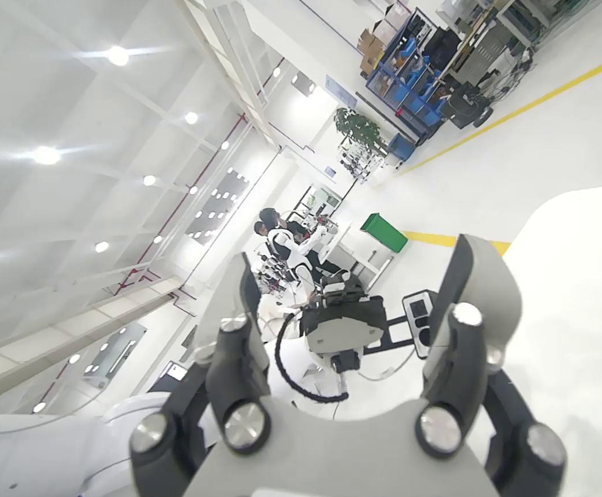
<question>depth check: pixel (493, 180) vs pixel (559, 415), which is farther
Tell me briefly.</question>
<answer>Given pixel (493, 180) and pixel (559, 415), the farther one from the lens is pixel (493, 180).</answer>
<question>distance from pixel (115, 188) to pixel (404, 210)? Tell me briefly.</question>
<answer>The real-world distance between pixel (115, 188) and pixel (404, 210) is approximately 4.83 metres.</answer>
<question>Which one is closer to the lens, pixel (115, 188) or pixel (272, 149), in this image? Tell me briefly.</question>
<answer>Of pixel (115, 188) and pixel (272, 149), the one in front from the camera's view is pixel (115, 188).</answer>
